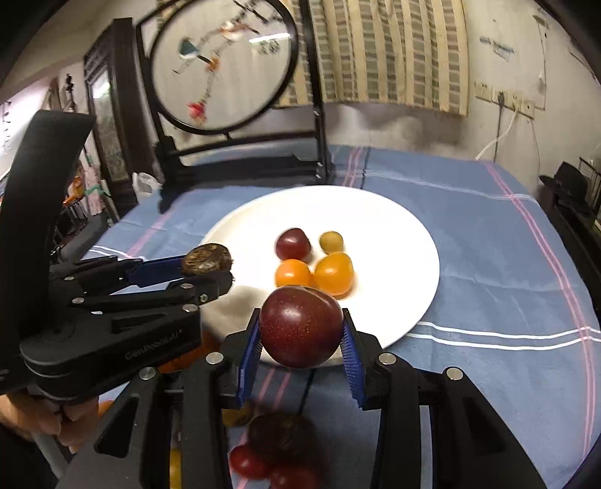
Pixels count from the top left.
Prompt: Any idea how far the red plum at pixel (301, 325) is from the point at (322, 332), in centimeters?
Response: 1.0 cm

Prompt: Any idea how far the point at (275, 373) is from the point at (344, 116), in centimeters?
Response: 101.3 cm

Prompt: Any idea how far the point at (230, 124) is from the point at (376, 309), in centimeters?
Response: 36.8 cm

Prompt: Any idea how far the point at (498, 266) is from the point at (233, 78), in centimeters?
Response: 108.3 cm

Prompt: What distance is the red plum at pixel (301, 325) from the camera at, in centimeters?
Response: 9.1 cm

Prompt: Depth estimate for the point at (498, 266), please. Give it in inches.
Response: 8.2 in

